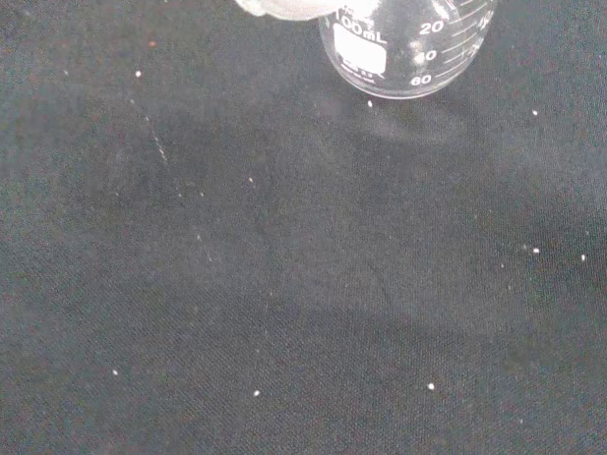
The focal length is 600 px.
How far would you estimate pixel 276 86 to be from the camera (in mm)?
200

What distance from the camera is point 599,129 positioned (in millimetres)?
207

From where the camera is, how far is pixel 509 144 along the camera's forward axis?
20.0 centimetres

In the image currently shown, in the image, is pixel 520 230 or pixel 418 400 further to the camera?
pixel 520 230

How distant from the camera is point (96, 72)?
194 millimetres

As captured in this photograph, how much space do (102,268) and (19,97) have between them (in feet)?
0.211

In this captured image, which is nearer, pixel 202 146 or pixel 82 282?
pixel 82 282

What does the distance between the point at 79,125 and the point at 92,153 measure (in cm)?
1.1

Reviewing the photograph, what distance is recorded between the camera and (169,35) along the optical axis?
20.5 centimetres

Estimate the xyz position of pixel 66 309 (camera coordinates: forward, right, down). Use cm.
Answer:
(16.0, -6.2, 2.2)

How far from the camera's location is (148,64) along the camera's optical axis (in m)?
0.198

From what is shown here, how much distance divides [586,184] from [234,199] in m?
0.114

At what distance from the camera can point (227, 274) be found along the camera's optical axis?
0.555 feet

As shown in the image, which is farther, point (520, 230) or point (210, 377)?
point (520, 230)

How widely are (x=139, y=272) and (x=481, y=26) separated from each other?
11.6 cm

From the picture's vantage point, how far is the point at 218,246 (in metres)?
0.172

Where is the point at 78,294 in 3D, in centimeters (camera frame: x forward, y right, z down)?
(16.2, -6.0, 1.8)

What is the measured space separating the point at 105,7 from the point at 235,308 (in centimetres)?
11.7

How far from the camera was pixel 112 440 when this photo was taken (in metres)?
0.147

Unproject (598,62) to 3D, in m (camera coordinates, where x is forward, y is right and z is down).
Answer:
(0.222, 0.108, -0.061)

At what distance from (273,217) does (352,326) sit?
4.0 centimetres
